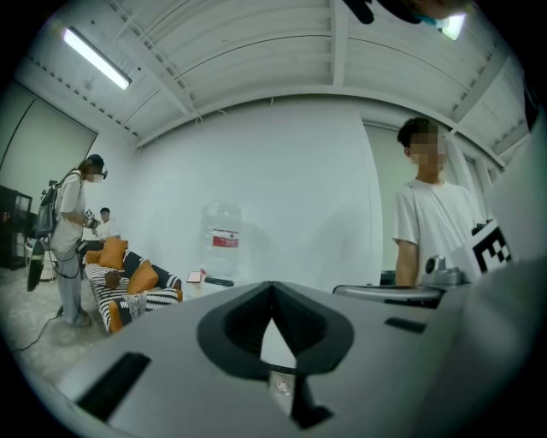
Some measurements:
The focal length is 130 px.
Is point (370, 275) less than 40 cm away from where the picture was taken? Yes or no?
No
distance camera point (360, 259)
(Unit: cm) Digits only.
75.8
which is deeper point (175, 125) or point (271, 192)
point (175, 125)
